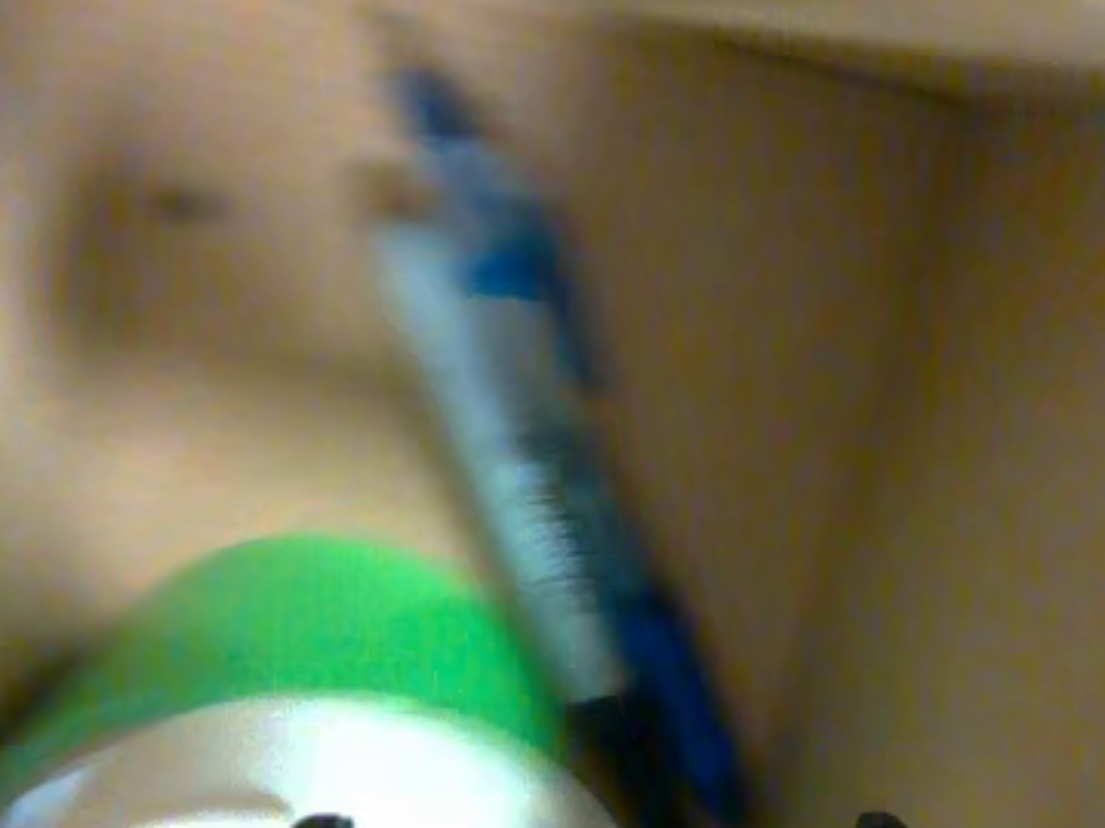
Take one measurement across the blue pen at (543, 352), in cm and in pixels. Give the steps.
True span ≈ 13.6 cm
Edge pixels: (448, 80), (703, 806)
Apparent span = √((703 - 448)² + (806 - 80)²) = 769 px
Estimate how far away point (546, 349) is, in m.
0.162
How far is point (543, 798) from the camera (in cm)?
14.3
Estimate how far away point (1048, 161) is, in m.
0.123
